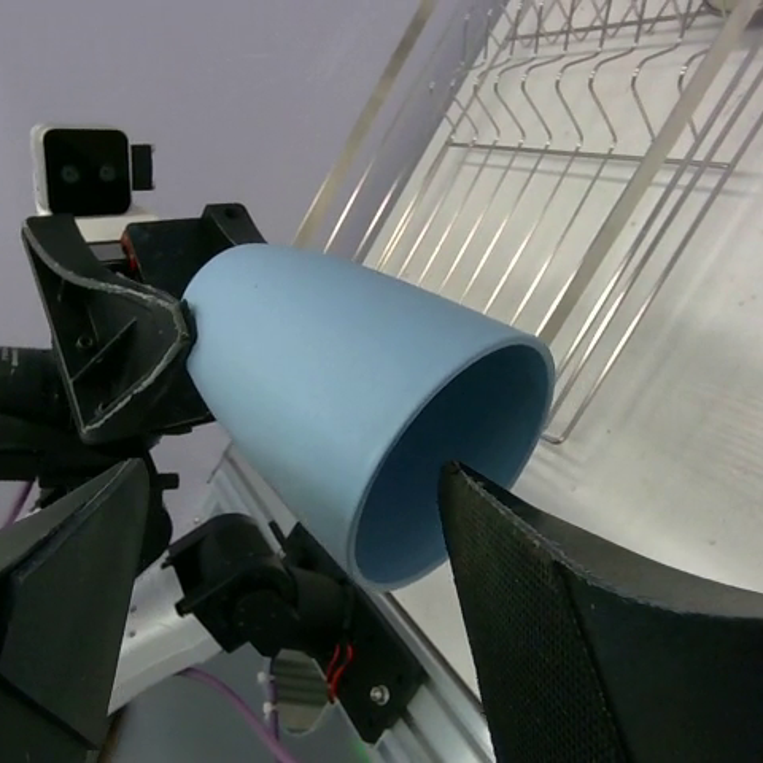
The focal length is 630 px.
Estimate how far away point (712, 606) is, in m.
0.064
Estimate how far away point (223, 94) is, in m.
0.589
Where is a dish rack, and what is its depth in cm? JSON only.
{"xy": [603, 120], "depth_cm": 48.5}
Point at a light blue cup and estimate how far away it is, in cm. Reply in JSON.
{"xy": [348, 380], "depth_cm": 14.3}
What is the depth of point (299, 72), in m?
0.610
